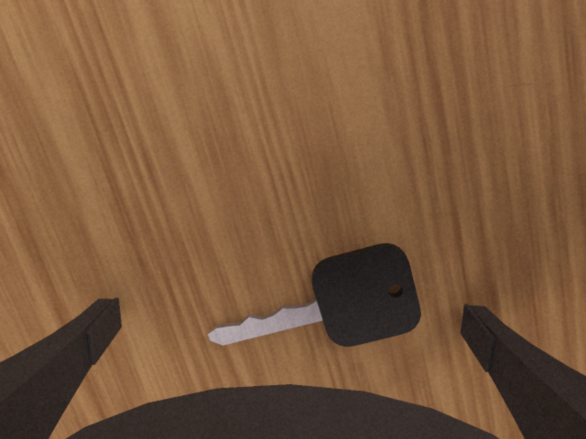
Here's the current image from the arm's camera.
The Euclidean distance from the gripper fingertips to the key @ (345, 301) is 0.016 metres.
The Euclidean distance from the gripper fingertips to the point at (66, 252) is 0.065 metres.
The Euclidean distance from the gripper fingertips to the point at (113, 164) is 0.063 metres.
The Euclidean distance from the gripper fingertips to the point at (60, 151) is 0.075 metres.
